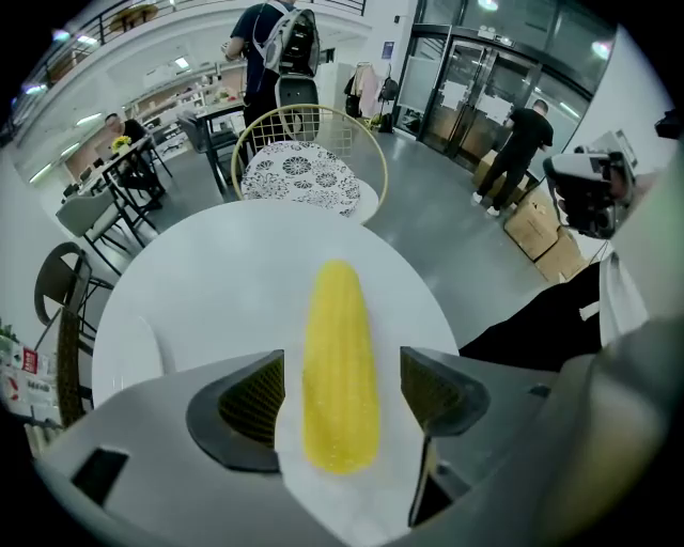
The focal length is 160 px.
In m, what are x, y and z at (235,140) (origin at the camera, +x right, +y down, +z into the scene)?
(-1.102, -1.336, 1.162)

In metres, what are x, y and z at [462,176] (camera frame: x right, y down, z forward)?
(2.107, -1.734, 2.275)

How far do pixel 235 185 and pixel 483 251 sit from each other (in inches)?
82.21

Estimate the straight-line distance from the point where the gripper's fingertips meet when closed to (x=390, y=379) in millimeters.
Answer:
60

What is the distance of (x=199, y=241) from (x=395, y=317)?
0.28m

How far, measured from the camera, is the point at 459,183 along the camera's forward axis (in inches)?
83.08

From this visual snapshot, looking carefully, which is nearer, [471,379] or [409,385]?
[471,379]

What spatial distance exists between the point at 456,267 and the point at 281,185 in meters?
1.47

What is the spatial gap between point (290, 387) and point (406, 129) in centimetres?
526.3

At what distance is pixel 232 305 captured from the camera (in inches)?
5.96

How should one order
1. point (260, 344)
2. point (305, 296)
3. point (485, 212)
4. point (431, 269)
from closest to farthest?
1. point (260, 344)
2. point (305, 296)
3. point (431, 269)
4. point (485, 212)

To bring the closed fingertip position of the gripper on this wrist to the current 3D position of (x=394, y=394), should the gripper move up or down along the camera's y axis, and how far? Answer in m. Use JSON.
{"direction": "down", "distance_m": 0.058}

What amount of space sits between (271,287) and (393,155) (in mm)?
3058

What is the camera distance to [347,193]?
559 mm

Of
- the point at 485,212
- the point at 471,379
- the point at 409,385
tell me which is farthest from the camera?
the point at 485,212

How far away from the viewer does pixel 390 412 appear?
114 mm

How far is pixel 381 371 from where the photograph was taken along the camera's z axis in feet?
0.44

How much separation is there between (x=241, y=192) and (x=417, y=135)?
453.5 centimetres

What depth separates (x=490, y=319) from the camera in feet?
3.46

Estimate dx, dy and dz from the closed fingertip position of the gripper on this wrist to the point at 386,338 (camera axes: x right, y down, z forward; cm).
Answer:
(3.3, 1.1, 4.0)

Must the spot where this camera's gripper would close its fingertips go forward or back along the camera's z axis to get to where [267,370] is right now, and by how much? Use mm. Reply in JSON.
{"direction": "back", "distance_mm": 47}

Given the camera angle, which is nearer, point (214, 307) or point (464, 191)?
point (214, 307)

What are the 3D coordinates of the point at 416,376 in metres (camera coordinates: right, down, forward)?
(0.035, 0.051, 0.068)

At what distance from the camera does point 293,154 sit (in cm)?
52.0

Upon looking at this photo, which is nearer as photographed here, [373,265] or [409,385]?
[409,385]

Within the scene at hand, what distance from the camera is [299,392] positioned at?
0.389 ft

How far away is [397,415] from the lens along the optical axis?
11.2 centimetres
